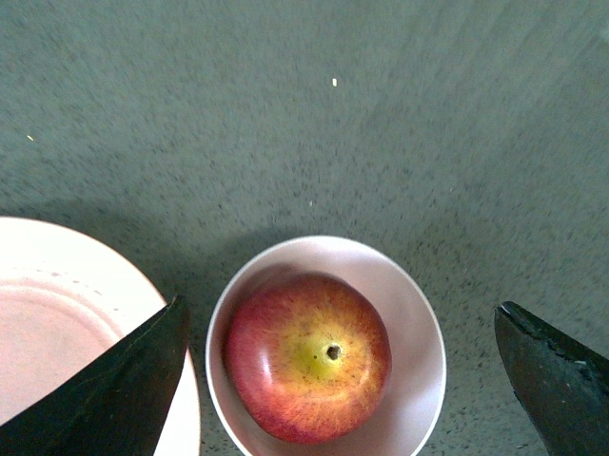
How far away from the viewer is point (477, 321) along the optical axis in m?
0.25

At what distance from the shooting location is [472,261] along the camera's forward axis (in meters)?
0.27

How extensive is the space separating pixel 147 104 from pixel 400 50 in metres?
0.24

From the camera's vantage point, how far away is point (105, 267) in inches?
7.95

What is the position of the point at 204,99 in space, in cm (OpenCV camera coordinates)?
(-7.8, -10.5, 29.7)

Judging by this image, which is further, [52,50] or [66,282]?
[52,50]

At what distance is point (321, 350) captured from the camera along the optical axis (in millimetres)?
153

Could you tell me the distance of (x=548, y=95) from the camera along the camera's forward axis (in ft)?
1.25

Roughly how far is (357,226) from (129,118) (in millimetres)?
183

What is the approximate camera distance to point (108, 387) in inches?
2.68

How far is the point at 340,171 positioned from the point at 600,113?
29.7 cm

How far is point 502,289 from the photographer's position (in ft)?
0.88

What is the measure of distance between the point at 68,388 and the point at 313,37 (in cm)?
36.0

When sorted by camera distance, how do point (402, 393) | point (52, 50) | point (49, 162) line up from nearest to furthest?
point (402, 393), point (49, 162), point (52, 50)

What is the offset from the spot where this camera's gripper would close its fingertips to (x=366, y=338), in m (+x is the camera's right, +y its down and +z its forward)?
(0.018, 0.023, 0.057)

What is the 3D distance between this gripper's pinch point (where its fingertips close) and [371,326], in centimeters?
6.7

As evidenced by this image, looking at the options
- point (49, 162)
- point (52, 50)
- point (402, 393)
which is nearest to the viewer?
point (402, 393)

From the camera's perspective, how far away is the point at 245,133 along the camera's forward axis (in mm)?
288

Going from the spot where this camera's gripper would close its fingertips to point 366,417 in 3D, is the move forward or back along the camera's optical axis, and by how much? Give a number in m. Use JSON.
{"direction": "forward", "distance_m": 0.057}

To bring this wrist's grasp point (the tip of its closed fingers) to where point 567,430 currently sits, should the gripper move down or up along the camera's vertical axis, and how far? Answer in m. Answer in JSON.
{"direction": "down", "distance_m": 0.019}

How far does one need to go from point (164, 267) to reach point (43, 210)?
0.275ft

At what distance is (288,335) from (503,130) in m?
0.30

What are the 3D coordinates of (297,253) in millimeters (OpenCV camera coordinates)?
(-3, 11, 207)

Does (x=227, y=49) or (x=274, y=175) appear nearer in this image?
(x=274, y=175)

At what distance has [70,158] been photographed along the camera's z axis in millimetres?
252

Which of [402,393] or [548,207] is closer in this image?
[402,393]

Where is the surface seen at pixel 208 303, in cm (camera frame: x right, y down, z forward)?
(-5.6, 4.1, 22.4)
